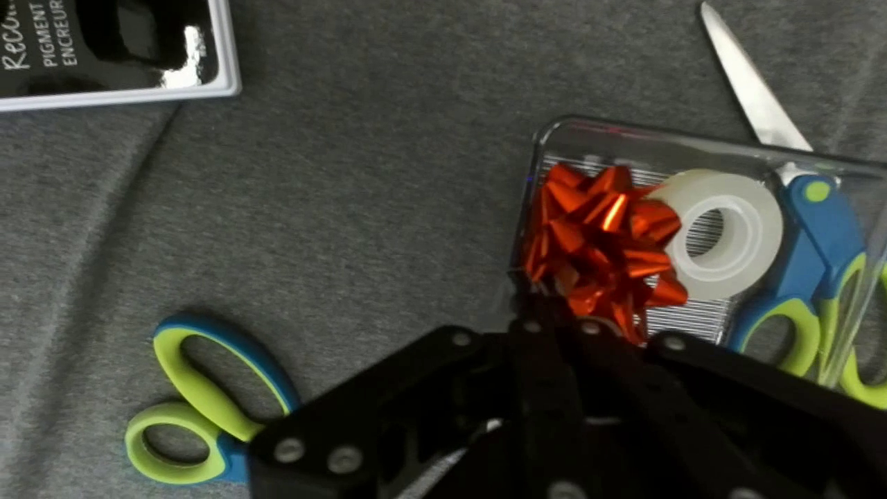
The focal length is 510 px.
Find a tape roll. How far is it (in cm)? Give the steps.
Position in the image: (718, 272)
Edge pixels: (702, 170), (742, 289)
Apparent size = sqrt((742 - 702)^2 + (289 - 170)^2) = 126 px
Real size: about 5.5 cm
Distance from the camera = focal length * real size / apparent size = 510 * 5.5 / 126 = 22.3 cm
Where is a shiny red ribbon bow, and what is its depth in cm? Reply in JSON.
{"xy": [601, 231], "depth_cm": 16.8}
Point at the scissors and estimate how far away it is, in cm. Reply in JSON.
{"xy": [208, 414], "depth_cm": 22.8}
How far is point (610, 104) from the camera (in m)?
0.21
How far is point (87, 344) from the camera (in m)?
0.23
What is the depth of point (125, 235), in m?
0.22
